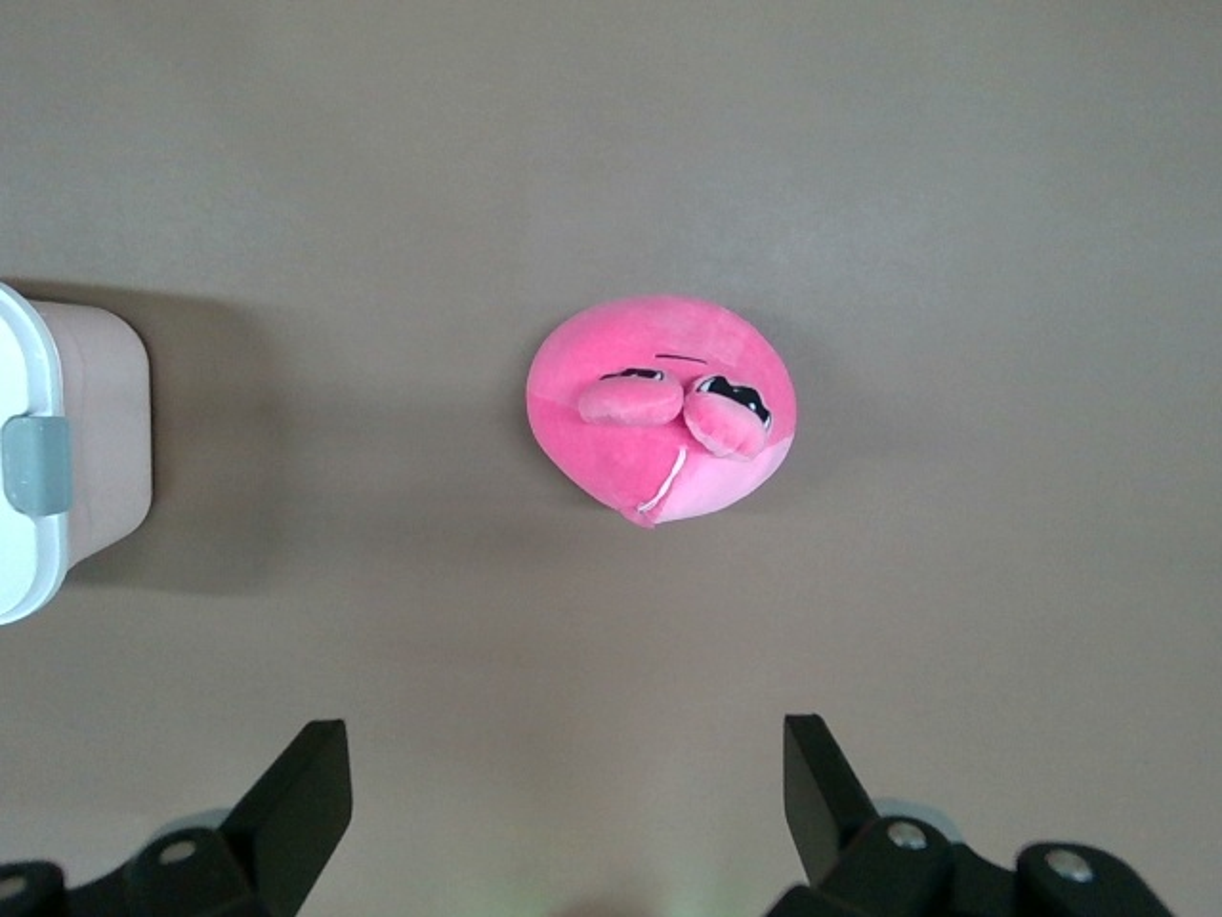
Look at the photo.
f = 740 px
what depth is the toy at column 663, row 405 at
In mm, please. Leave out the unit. 420
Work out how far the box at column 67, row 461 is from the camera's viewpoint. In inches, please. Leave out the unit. 19.3
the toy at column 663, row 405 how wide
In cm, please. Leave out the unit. 17.2
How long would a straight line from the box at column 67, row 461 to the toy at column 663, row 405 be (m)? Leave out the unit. 0.401
